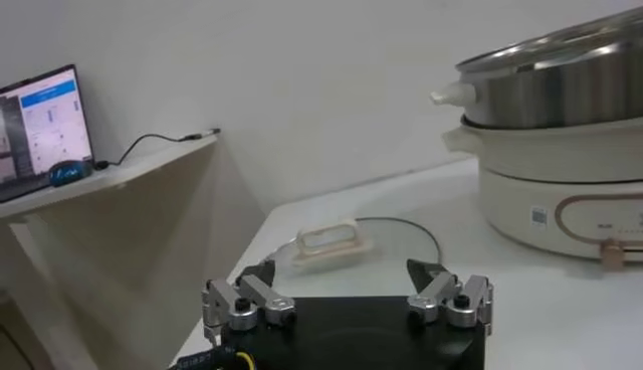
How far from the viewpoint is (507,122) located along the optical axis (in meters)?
0.342

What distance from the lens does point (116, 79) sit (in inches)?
30.50

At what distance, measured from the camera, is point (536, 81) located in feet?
0.984

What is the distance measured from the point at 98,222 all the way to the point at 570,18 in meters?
1.220

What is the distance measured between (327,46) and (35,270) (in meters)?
0.983

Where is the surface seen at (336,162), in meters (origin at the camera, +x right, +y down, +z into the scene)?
(0.027, -0.061, 0.781)

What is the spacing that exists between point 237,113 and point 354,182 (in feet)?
1.043

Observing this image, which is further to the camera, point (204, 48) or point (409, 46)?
point (204, 48)

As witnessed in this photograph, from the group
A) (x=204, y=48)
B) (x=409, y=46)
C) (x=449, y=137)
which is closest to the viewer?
(x=449, y=137)

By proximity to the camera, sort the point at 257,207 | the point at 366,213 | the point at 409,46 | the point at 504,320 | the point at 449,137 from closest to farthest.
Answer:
the point at 504,320 → the point at 449,137 → the point at 366,213 → the point at 409,46 → the point at 257,207

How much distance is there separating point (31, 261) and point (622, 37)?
126.4 cm

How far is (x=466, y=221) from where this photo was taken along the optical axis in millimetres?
489

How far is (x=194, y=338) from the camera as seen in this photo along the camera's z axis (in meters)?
0.411

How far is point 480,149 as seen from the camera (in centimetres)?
39.1

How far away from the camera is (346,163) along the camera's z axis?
778 mm

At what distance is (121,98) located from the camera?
788 mm

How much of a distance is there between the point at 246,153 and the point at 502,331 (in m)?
0.650

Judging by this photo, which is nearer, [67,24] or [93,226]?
[67,24]

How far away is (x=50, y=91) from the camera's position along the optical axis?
76.9cm

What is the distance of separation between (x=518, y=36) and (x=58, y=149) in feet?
3.429

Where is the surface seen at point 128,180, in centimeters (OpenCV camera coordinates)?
(-29.4, -1.1, 48.9)

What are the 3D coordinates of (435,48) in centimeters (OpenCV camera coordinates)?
(22.8, -28.6, 67.5)

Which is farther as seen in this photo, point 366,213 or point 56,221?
point 56,221
